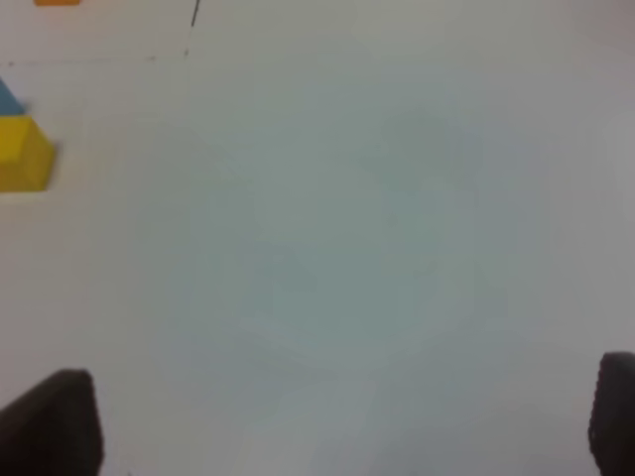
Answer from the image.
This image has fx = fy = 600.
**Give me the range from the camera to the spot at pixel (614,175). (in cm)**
40.5 centimeters

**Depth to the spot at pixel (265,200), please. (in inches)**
15.8 inches

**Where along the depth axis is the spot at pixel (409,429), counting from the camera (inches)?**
12.7 inches

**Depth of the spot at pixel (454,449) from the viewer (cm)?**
31.7 centimeters

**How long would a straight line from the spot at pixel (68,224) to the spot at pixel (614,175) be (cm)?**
35.8 centimeters

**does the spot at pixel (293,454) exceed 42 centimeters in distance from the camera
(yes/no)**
no

